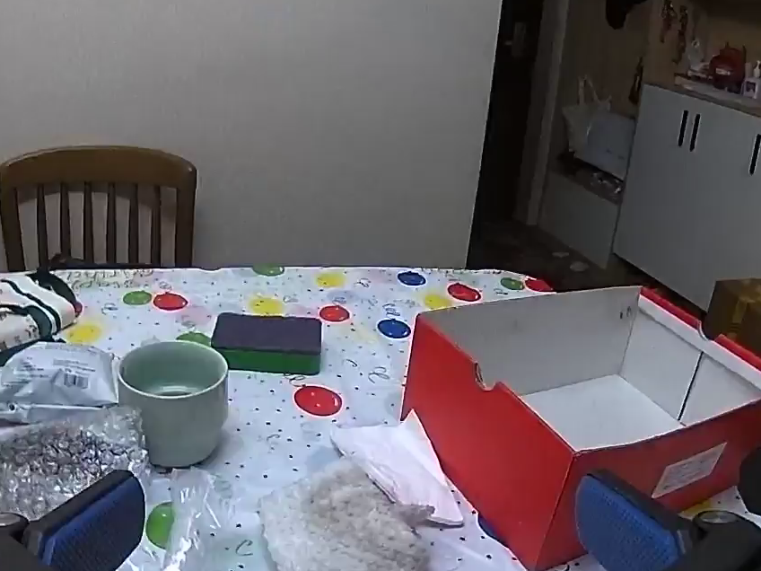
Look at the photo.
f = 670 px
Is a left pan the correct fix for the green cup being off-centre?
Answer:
yes
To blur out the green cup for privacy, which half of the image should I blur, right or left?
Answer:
left
